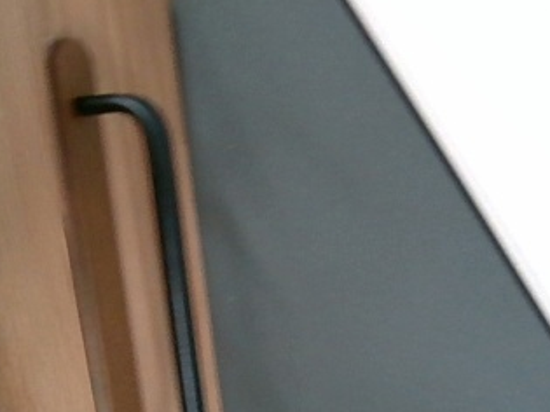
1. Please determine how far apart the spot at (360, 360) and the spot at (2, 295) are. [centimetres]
24.8 centimeters
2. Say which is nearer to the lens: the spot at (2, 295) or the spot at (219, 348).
the spot at (2, 295)
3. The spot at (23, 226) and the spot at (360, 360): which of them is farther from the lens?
the spot at (360, 360)
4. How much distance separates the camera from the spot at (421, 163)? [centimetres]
36.4 centimeters
